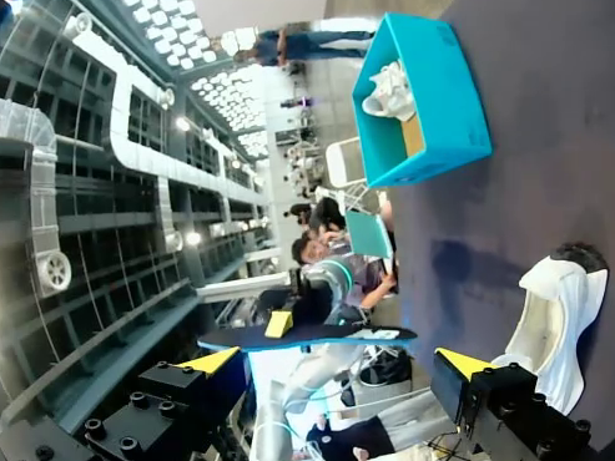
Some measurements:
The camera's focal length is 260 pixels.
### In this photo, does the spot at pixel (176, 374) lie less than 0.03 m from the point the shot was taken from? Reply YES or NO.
NO

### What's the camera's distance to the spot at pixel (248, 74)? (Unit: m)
6.54 m

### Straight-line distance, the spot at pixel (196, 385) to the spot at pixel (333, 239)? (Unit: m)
1.79 m

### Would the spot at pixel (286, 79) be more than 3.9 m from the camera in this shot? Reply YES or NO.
YES

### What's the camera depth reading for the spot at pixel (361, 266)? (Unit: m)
1.81 m

